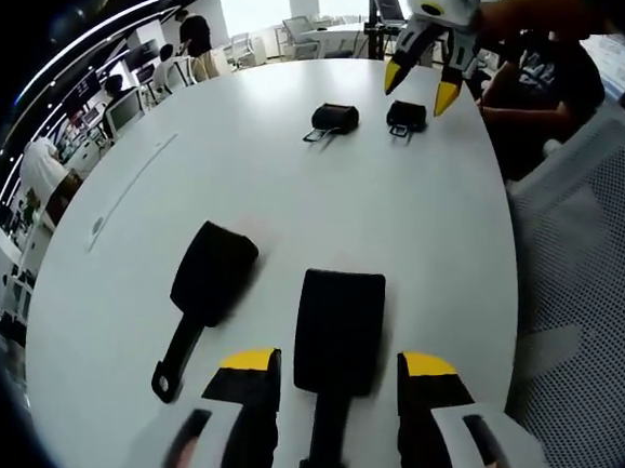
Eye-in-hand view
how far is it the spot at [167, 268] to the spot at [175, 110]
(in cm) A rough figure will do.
57 centimetres

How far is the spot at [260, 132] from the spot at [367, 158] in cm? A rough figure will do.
16 centimetres

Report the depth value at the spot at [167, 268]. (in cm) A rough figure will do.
19 centimetres

